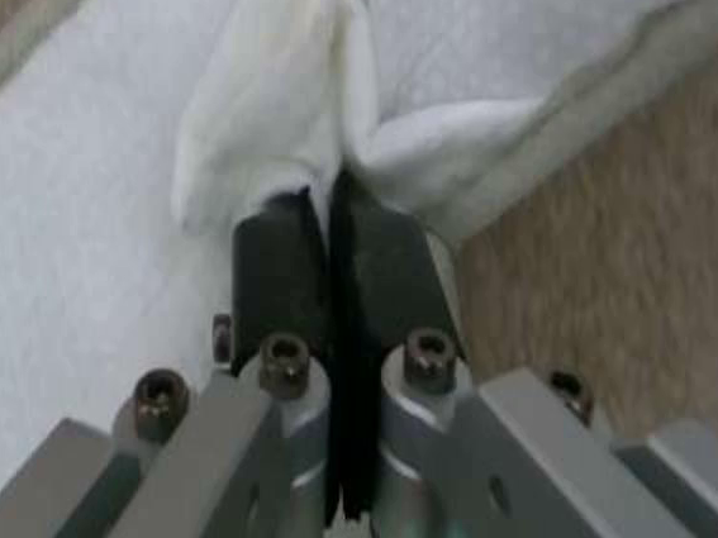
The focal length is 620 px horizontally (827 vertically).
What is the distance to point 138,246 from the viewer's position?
0.14 metres

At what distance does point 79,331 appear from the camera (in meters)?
0.14

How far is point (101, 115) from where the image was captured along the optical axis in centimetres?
13.8

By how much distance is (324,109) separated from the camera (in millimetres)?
129

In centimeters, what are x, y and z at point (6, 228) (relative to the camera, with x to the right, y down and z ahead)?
(-8.3, -0.7, 13.4)

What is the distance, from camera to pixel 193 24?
0.14 m

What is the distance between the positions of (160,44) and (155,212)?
3.0 centimetres

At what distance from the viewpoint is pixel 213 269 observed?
0.14 meters

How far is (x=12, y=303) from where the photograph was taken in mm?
133

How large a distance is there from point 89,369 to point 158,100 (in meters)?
0.05

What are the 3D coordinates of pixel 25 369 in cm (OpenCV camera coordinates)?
(-7.7, 1.8, 13.4)

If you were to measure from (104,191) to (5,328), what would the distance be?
0.03 meters

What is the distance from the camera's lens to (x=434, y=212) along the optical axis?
0.14 metres

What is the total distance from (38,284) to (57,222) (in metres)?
0.01
